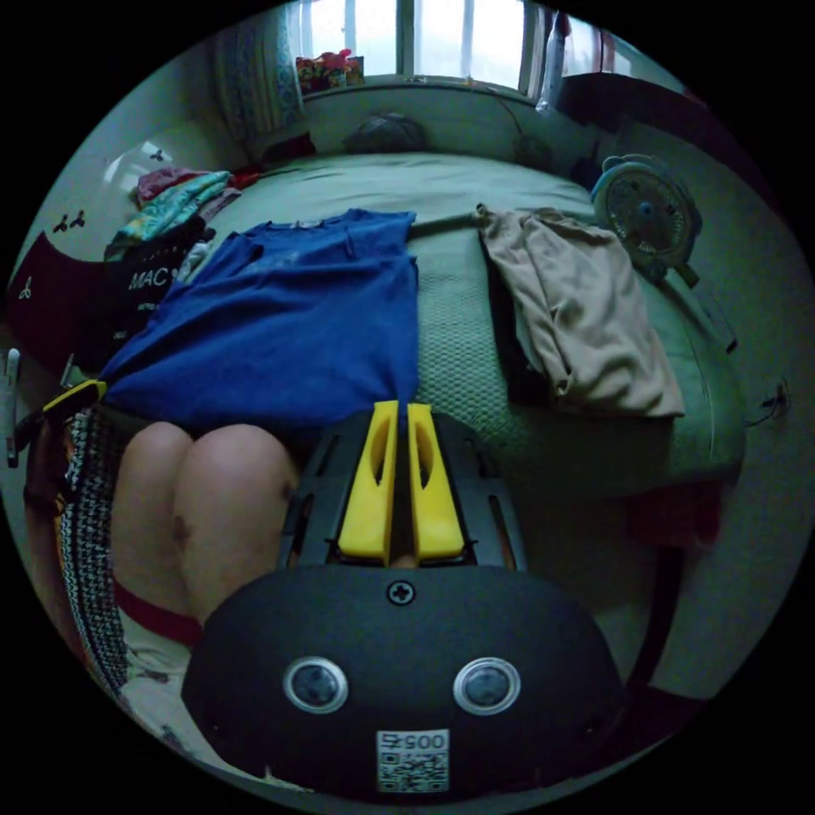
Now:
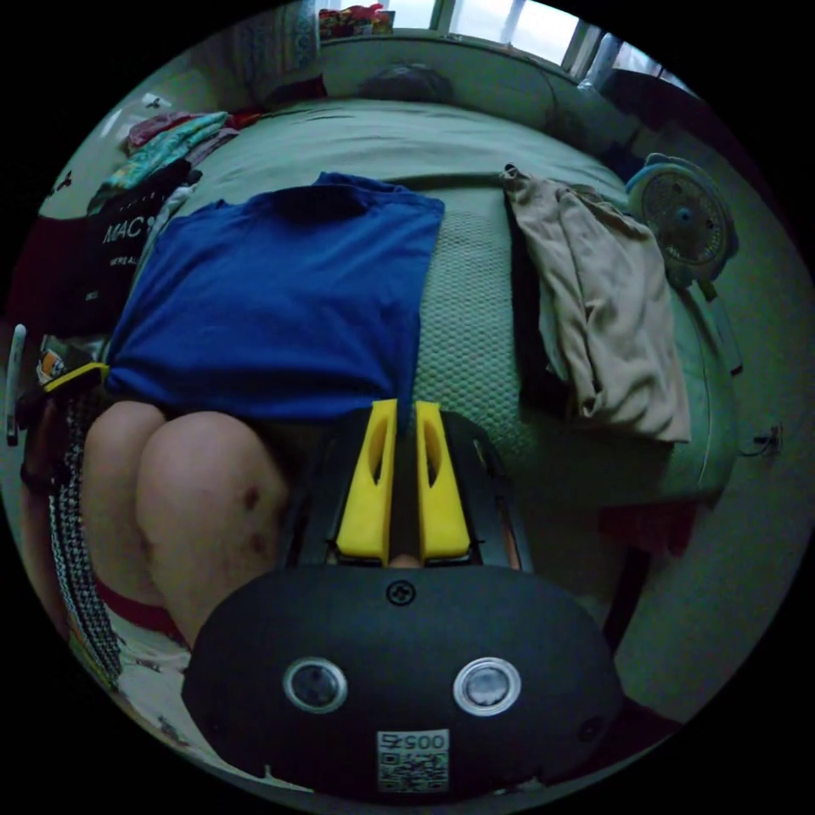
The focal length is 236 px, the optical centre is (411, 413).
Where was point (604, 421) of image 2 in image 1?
[583, 399]
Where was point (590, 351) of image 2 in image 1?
[558, 344]
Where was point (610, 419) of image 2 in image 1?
[588, 397]
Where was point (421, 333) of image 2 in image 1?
[418, 353]
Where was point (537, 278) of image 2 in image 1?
[510, 296]
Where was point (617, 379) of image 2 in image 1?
[588, 362]
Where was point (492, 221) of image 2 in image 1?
[470, 256]
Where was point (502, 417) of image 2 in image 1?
[494, 413]
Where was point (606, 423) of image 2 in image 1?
[585, 401]
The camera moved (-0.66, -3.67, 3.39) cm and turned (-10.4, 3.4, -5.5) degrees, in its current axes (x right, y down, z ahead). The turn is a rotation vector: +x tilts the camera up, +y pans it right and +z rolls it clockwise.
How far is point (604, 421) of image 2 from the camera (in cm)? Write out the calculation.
In image 1: (583, 399)
Lens distortion: too large to triangulate
Depth ≈ 14.2 cm
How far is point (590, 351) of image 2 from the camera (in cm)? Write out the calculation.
In image 1: (558, 344)
Lens distortion: too large to triangulate
Depth ≈ 14.9 cm
